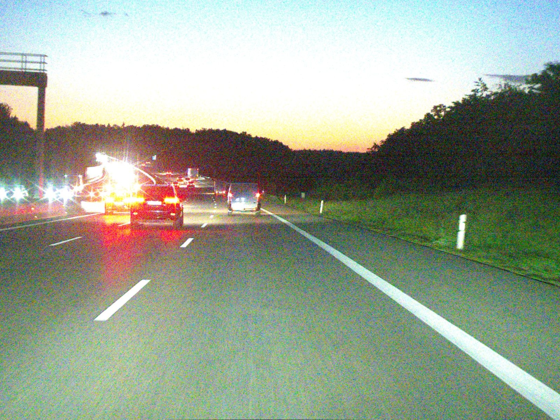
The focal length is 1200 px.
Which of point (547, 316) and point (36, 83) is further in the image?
point (36, 83)

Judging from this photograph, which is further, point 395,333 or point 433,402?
point 395,333

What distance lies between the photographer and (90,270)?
21614mm

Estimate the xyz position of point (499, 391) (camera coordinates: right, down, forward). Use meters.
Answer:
(1.68, 1.38, 9.23)

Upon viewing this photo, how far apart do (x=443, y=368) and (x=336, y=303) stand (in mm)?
5871

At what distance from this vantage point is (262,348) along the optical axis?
37.4 ft

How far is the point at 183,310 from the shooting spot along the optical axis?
48.3 feet

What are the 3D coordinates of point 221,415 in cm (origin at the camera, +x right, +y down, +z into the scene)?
(-40, 138, 809)

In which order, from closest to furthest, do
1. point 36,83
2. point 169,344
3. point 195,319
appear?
1. point 169,344
2. point 195,319
3. point 36,83

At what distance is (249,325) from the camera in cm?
1330

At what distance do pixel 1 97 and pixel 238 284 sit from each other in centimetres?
4984

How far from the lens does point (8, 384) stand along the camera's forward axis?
9243mm

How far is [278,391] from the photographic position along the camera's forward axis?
29.4 feet

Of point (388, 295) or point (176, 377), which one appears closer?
point (176, 377)

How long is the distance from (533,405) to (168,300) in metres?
8.27

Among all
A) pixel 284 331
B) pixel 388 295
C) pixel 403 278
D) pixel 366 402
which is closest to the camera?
pixel 366 402

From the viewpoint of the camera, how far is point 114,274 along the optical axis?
20.7m

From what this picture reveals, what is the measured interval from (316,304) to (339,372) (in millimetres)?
5954

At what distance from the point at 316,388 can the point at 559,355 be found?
3115 millimetres

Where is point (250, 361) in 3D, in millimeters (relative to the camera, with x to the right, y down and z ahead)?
(-267, 1335, 10670)

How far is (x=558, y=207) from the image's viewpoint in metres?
40.2

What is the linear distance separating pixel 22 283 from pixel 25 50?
159 feet

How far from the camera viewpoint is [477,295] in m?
17.6
